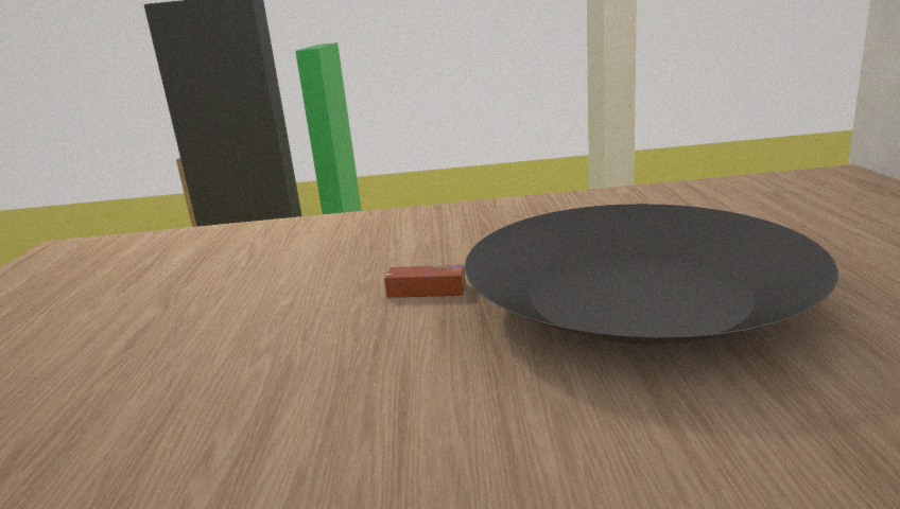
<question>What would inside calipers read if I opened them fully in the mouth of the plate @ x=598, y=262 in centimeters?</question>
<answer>25.7</answer>
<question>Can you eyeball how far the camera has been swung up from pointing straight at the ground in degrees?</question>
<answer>69</answer>
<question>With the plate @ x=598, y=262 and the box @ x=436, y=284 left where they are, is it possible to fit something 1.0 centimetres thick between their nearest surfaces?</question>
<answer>yes</answer>
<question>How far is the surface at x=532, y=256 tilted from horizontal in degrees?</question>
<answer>32</answer>
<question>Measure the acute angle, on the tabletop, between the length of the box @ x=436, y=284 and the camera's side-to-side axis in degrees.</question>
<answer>7</answer>
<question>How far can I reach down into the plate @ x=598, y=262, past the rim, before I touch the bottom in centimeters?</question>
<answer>3.0</answer>
